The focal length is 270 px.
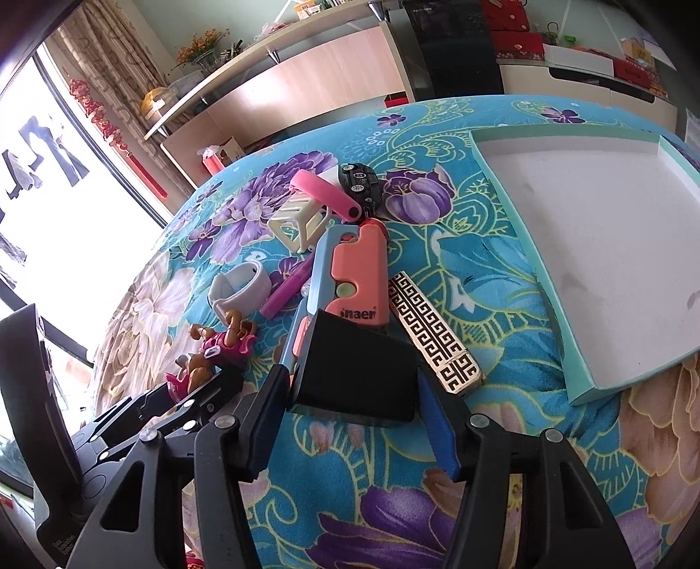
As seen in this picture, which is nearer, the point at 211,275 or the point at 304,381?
the point at 304,381

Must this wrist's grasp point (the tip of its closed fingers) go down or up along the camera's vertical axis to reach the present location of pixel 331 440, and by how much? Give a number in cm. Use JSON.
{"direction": "down", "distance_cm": 3.7}

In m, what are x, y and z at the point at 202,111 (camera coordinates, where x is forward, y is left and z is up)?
(1.197, 0.928, 1.207)

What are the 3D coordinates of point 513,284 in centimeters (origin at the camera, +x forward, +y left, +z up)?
(13.6, -9.7, 1.0)

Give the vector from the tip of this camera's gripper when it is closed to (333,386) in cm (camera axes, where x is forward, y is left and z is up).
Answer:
(-2.9, 0.7, 0.3)

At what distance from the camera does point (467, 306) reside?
0.464ft

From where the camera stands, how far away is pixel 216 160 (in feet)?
3.778

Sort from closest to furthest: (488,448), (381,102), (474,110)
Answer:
(488,448), (474,110), (381,102)

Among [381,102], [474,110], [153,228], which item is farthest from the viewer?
[153,228]

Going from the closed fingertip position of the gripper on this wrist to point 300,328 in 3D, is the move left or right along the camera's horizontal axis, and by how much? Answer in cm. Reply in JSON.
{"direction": "left", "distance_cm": 2.9}

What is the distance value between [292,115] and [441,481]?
1.676 metres

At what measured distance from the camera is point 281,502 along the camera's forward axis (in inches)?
4.53

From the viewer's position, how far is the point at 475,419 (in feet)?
0.243

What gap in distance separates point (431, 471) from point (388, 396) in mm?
45

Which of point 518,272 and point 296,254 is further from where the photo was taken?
point 296,254

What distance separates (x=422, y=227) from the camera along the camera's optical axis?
7.51 inches

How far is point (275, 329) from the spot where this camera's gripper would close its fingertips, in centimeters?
7.8

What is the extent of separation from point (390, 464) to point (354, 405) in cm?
4.3

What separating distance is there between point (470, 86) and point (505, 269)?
48.19 inches

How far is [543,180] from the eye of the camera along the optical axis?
0.165 m

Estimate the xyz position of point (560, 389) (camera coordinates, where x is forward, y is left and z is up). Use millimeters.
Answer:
(96, -104, -43)

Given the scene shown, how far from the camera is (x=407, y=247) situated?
185 millimetres

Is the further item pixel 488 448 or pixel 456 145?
pixel 456 145

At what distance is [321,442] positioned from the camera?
130 mm

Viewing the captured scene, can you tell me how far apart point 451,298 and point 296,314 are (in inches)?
3.72

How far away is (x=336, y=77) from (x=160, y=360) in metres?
1.459

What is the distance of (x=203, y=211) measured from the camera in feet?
1.313
